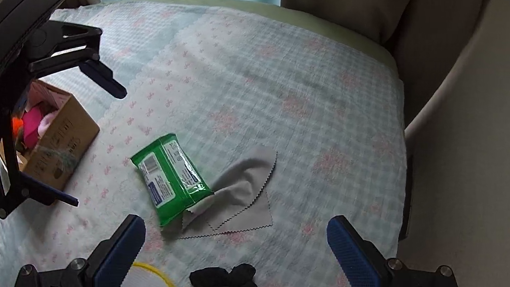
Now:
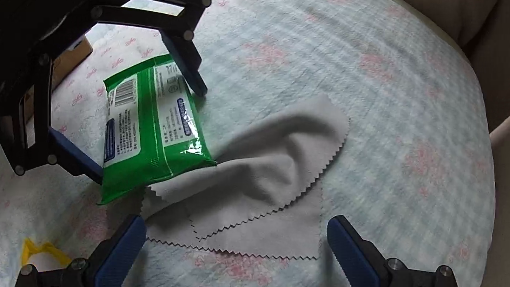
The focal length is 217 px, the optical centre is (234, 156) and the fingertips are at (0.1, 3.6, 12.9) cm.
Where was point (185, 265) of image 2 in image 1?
[211, 244]
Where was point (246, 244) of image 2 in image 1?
[236, 226]
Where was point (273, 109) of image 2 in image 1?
[234, 157]
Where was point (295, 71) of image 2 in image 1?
[242, 131]
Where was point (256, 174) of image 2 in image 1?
[233, 193]
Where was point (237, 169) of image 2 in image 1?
[224, 193]
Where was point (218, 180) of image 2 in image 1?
[216, 199]
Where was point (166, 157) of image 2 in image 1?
[190, 195]
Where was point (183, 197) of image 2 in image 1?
[202, 212]
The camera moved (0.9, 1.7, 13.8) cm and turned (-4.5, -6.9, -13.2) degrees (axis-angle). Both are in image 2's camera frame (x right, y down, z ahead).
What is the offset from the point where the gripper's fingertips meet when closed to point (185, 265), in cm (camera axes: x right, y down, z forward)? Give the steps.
In image 1: (211, 244)
Lens distortion: noticeable, but triangulation still works here
With the camera's turn undone = (211, 244) rotated by (4.5, 6.9, 13.2) degrees = (220, 220)
Parallax in y = 220 - 265 = -45 px
Pixels from centre = 220 - 156 = 64 px
Depth = (focal length · move down - pixels from centre · move ahead) / parallax = (217 · 1.7 - 64 · 13.8) / (-45) = (368.9 - 883.2) / (-45) = -514.3 / (-45) = 11.4 cm
Right of the camera ≈ -2.9 cm
Down from the camera ≈ 6.4 cm
From the fingertips = (right, down, depth) - fingertips = (-2.9, 6.4, 11.4) - (0.1, 3.6, 12.9) = (-3.0, 2.8, -1.5) cm
Would closing now pinch that exact spot? no
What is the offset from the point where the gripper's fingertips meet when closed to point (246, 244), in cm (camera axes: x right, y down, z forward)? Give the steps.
In image 1: (236, 226)
Lens distortion: small
With the camera's turn undone = (236, 226) rotated by (4.5, 6.9, 13.2) degrees = (248, 210)
Parallax in y = 210 - 244 = -34 px
Pixels from centre = 210 - 156 = 54 px
Depth = (focal length · move down - pixels from centre · move ahead) / parallax = (217 · 1.7 - 54 · 13.8) / (-34) = (368.9 - 745.2) / (-34) = -376.3 / (-34) = 11.1 cm
Right of the camera ≈ 0.6 cm
Down from the camera ≈ 4.8 cm
From the fingertips = (right, down, depth) - fingertips = (0.6, 4.8, 11.1) - (0.1, 3.6, 12.9) = (0.5, 1.2, -1.8) cm
Would closing now pinch that exact spot? yes
